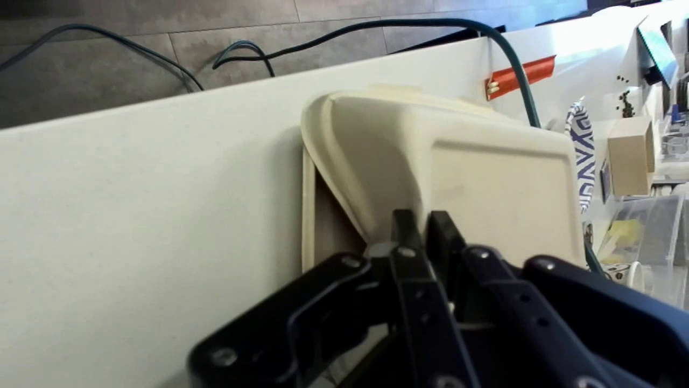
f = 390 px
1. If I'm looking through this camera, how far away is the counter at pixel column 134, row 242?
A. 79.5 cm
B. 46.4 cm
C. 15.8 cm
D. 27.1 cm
C. 15.8 cm
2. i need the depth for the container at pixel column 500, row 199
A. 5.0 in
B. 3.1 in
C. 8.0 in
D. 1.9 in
C. 8.0 in
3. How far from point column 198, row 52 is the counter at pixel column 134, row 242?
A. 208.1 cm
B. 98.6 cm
B. 98.6 cm
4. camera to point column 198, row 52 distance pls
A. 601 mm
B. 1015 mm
B. 1015 mm
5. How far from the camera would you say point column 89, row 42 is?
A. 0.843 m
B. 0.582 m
A. 0.843 m
